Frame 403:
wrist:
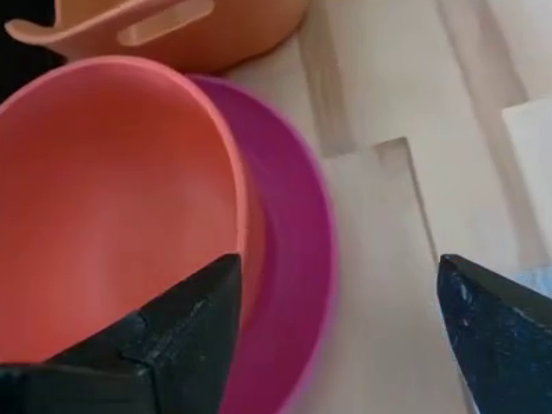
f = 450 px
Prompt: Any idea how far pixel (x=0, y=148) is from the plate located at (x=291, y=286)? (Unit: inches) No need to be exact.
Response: 5 inches

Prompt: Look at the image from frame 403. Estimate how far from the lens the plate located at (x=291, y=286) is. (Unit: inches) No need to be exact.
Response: 8 inches

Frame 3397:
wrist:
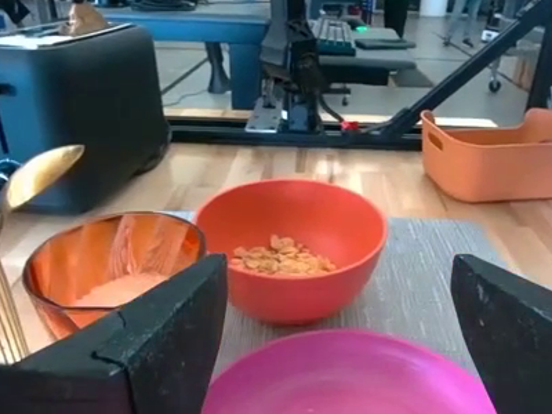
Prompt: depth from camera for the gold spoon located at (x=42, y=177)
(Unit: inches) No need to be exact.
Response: 9 inches

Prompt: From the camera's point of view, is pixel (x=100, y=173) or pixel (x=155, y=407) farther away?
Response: Pixel (x=100, y=173)

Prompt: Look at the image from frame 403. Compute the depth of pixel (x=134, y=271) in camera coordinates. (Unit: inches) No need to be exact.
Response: 9 inches

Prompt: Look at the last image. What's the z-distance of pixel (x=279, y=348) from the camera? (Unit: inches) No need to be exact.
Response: 12 inches

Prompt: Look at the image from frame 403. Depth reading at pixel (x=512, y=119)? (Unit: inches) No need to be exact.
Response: 7 inches

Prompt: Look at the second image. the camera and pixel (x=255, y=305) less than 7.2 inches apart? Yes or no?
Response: No

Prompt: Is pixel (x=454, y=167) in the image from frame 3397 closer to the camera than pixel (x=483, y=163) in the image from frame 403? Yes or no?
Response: No

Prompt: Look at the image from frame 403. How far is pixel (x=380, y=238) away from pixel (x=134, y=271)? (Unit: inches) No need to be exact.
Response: 5 inches

